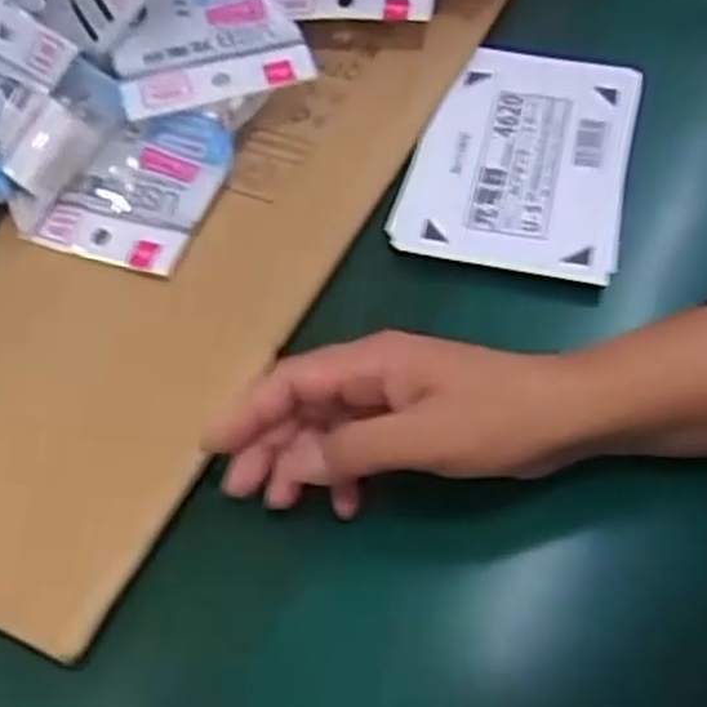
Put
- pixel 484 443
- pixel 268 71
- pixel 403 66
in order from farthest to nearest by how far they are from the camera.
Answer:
pixel 403 66
pixel 268 71
pixel 484 443

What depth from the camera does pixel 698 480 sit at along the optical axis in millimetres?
418

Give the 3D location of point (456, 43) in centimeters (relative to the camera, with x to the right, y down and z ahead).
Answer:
(5.9, -17.7, 56.5)

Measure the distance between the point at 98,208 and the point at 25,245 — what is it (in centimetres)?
4.3

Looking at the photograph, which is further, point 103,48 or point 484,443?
point 103,48

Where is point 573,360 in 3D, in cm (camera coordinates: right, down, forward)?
(8.8, 0.3, 39.2)

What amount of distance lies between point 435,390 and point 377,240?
139 mm

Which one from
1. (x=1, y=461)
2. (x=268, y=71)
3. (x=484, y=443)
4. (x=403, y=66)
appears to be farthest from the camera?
(x=403, y=66)

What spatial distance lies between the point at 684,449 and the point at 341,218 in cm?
20.6

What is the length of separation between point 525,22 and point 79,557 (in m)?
0.411

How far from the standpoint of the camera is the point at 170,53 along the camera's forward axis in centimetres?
51.7

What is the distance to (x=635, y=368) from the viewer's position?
39.0 cm

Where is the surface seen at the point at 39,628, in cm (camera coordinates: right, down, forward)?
(-14.9, 13.0, 46.2)

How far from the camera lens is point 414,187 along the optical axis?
50.7cm

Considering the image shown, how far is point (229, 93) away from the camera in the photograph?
19.72 inches

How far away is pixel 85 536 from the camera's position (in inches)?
18.34

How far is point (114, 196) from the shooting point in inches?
19.74

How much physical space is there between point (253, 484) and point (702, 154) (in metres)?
0.441

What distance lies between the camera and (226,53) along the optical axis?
0.511m

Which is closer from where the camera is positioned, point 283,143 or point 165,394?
point 165,394

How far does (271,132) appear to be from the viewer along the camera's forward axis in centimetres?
53.3

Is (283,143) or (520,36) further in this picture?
(520,36)

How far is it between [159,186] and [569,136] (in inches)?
8.56
